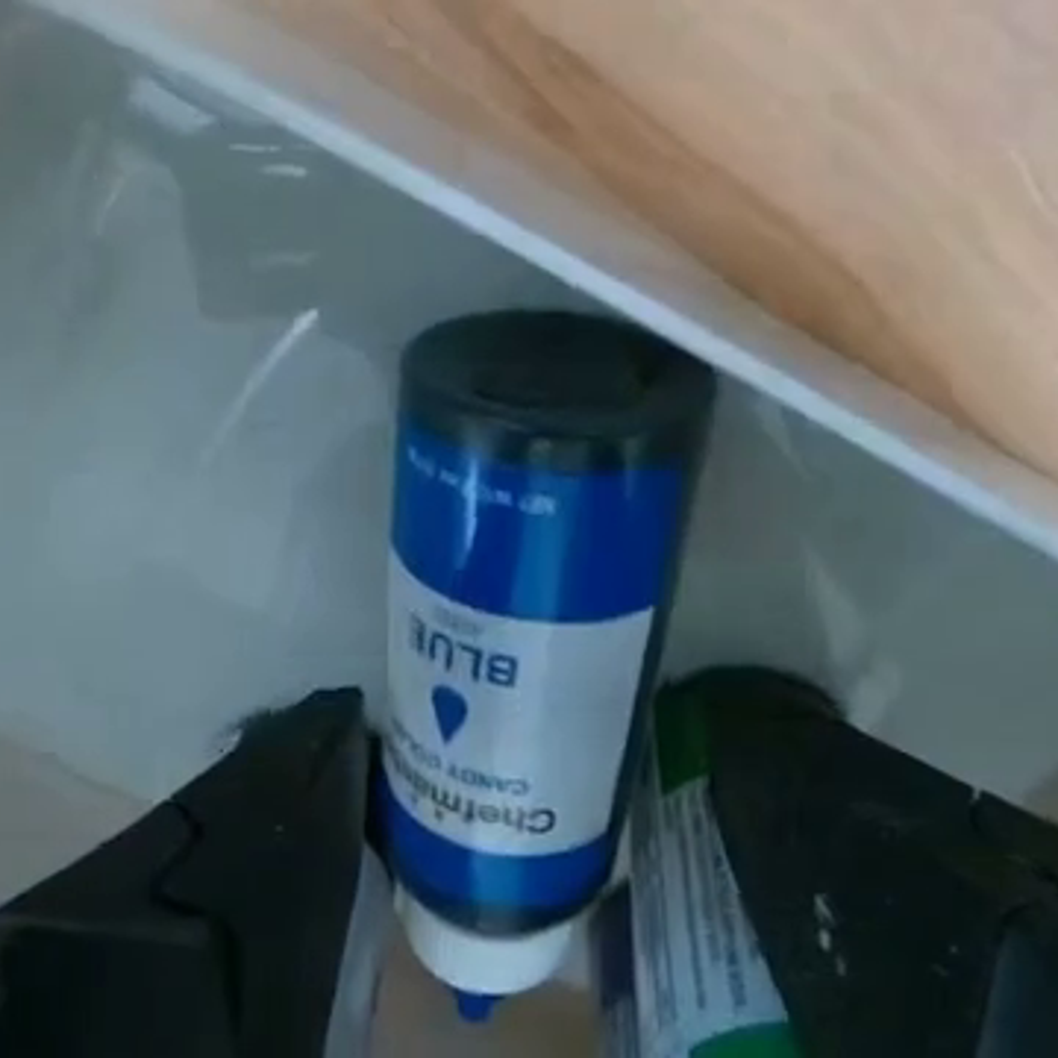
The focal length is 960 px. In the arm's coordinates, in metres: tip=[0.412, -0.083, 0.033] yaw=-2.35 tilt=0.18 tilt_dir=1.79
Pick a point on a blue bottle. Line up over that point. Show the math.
Blue bottle: at (524, 630)
Where the gripper would land: (530, 704)
Gap right in the image ≈ -0.001 m
Gap up in the image ≈ 0.019 m
Image right, in the arm's axes = (cos(yaw), sin(yaw)) = (cos(-2.35), sin(-2.35)) = (-0.703, -0.711)
Image up, in the arm's axes = (-sin(yaw), cos(yaw)) = (0.711, -0.703)
Move = gap right × image right + gap up × image up = -0.001 × (-0.703, -0.711) + 0.019 × (0.711, -0.703) = (0.014, -0.013) m
Target = tip + move = (0.412, -0.083) + (0.014, -0.013) = (0.426, -0.096) m
Distance to move = √(0.014² + (-0.013)²) = 0.019 m
Lined up to begin with (within 0.02 m)? 0.019 < 0.02, so yes
